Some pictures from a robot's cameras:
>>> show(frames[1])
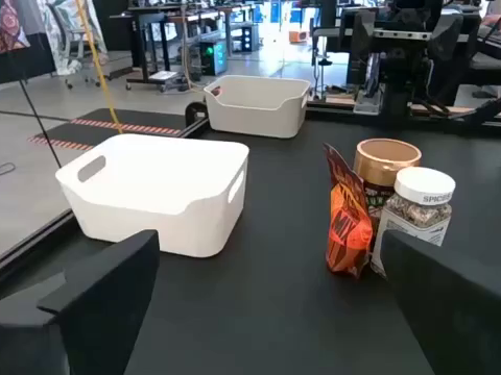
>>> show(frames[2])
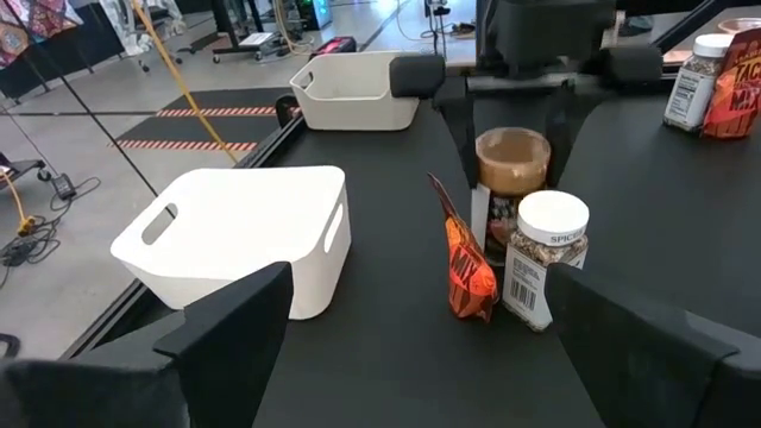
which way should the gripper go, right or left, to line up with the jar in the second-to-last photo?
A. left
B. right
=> B. right
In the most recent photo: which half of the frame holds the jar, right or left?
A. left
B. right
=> B. right
